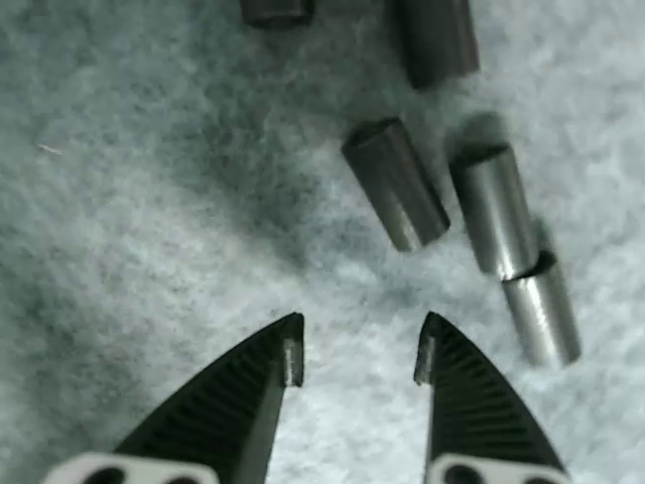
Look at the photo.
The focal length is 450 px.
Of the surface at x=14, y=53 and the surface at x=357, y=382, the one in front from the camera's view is the surface at x=14, y=53.
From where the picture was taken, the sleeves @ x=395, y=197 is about 12.5 cm away.
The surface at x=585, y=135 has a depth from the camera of 13.3 cm.
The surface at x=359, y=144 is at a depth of 12.1 cm.
